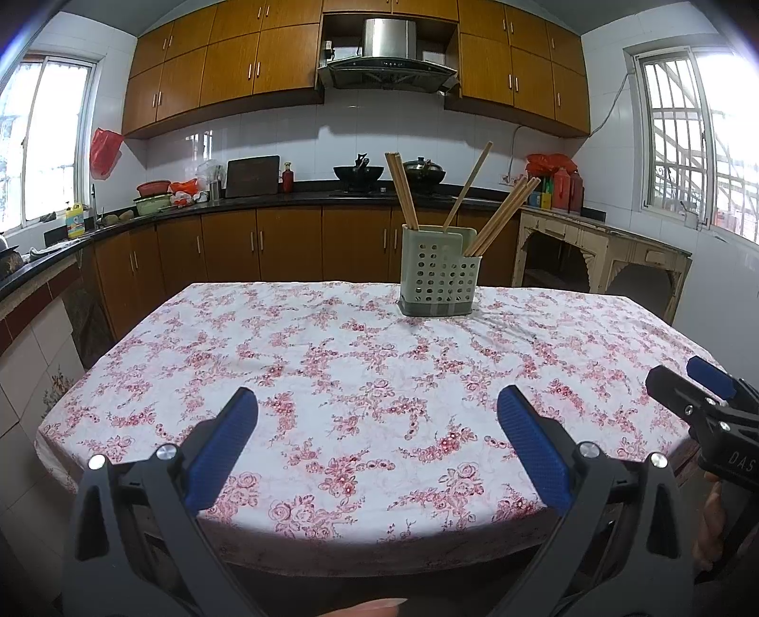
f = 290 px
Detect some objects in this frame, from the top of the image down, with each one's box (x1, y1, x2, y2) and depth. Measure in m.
red plastic bag: [526, 153, 578, 177]; 1.812 m
black cutting board: [225, 156, 280, 198]; 1.838 m
black wok: [403, 157, 446, 193]; 1.635 m
red bottle: [282, 162, 294, 193]; 1.850 m
black wok: [333, 166, 384, 190]; 1.608 m
red plastic jug: [552, 168, 571, 212]; 1.640 m
red bottle: [569, 171, 584, 215]; 1.689 m
yellow detergent bottle: [540, 177, 553, 210]; 1.821 m
red plastic bag: [169, 178, 199, 196]; 1.772 m
green plastic utensil holder: [398, 224, 481, 317]; 0.463 m
floral tablecloth: [36, 283, 712, 576]; 0.240 m

